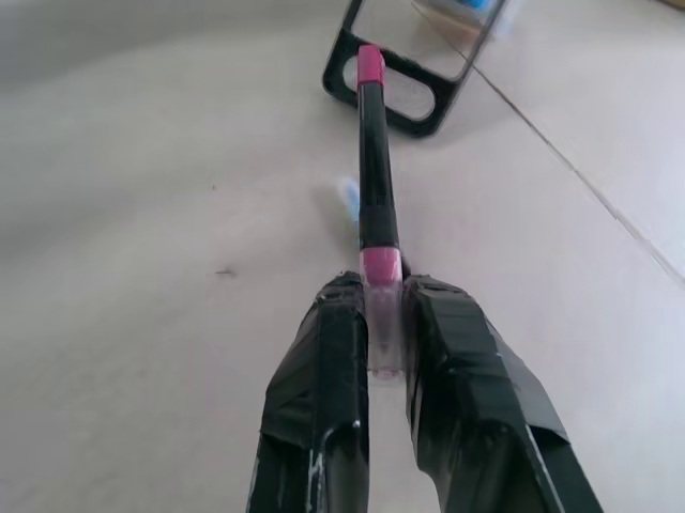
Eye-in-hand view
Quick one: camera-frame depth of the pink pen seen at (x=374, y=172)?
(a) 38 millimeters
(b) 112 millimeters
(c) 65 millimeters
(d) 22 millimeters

(b)

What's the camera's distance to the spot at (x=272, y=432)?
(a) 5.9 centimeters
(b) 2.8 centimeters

(a)

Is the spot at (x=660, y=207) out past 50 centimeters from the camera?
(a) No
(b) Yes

(a)

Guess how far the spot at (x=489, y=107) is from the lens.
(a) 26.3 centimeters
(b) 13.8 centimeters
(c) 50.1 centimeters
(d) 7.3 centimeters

(a)

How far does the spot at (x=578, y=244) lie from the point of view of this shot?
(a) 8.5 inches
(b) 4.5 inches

(a)

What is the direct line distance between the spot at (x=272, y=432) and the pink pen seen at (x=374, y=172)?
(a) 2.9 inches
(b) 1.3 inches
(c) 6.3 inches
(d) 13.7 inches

(a)

